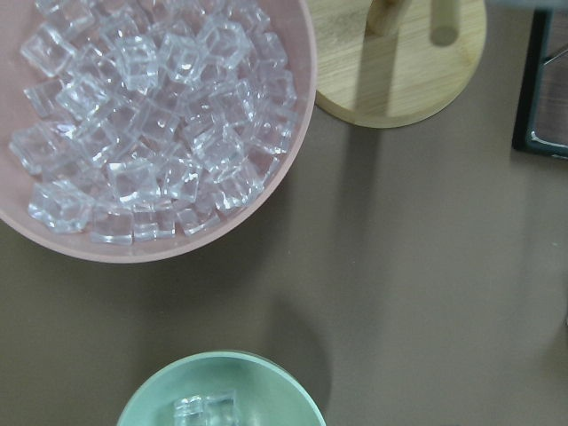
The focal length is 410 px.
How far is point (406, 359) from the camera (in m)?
0.304
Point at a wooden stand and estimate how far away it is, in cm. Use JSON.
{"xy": [393, 68], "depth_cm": 30.2}
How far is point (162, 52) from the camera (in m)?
0.259
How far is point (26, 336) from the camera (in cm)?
30.6
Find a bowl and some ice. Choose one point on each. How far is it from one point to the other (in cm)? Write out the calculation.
Bowl: pixel (271, 398), depth: about 29.2 cm
Ice: pixel (58, 204), depth: about 23.3 cm
Difference across the image: about 18.2 cm
Depth difference = 29.2 - 23.3 = 5.9 cm
Distance = sqrt(difference across the image^2 + depth difference^2) = sqrt(18.2^2 + 5.9^2) = 19.1 cm
